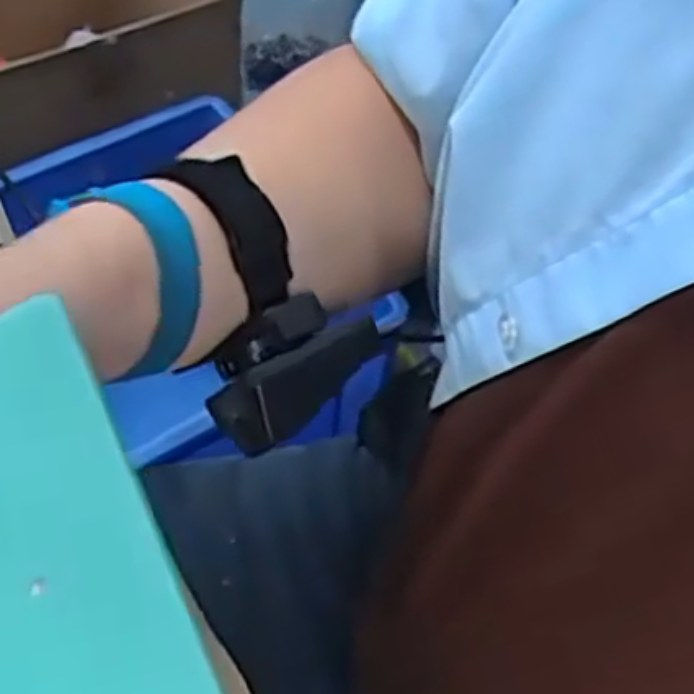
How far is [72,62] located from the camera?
1.183 m

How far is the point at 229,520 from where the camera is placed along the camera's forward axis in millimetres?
596

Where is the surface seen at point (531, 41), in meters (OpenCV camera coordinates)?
(0.054, -0.089, 0.288)

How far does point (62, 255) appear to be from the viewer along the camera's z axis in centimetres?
31.5

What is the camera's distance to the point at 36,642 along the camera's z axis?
180 mm

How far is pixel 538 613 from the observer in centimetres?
31.0

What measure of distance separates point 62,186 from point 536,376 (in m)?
0.966

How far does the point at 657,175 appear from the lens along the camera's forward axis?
254 mm

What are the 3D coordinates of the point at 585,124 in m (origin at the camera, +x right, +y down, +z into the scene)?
(0.065, -0.061, 0.273)

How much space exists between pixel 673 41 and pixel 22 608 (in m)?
0.196

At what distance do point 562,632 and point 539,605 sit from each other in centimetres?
1.1

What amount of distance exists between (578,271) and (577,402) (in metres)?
0.036

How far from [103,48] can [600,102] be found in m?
1.029

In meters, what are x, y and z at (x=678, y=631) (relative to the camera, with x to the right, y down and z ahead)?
(0.082, 0.069, 0.262)

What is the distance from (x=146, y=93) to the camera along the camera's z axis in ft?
4.161

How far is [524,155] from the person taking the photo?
0.296 meters

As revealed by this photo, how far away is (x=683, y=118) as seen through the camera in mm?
245

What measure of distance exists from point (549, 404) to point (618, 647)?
6.6cm
